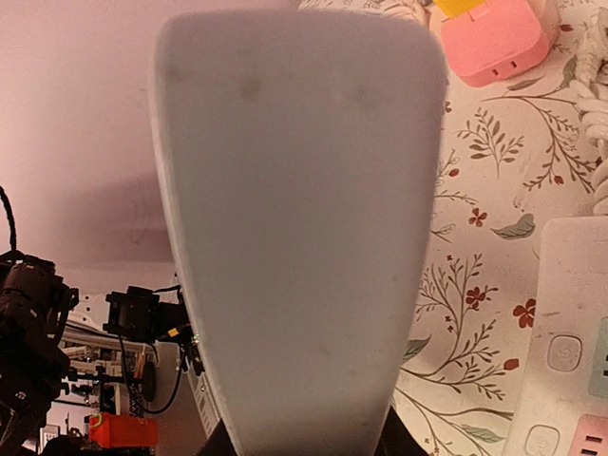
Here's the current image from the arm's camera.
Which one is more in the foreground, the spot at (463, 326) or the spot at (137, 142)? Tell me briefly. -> Should be the spot at (463, 326).
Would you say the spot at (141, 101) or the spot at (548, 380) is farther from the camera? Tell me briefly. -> I think the spot at (141, 101).
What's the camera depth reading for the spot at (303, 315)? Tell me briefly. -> 44 millimeters.
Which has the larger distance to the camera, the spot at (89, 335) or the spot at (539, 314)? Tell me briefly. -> The spot at (89, 335), it's more distant.
